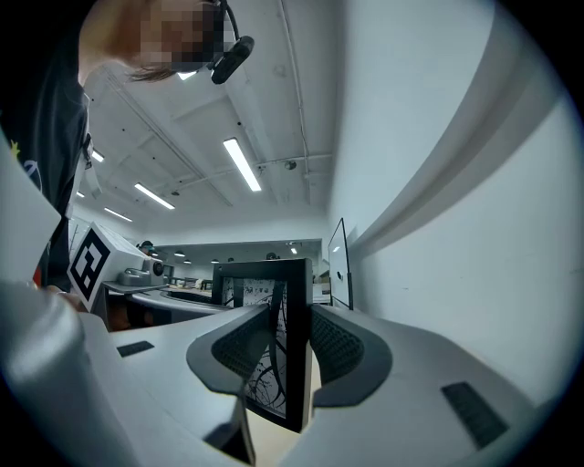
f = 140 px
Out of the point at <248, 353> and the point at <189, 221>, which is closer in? the point at <248, 353>
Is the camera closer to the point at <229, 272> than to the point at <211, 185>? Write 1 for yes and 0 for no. 1
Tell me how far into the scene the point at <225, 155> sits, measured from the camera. 7.5ft
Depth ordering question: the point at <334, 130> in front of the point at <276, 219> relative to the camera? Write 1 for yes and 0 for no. 1
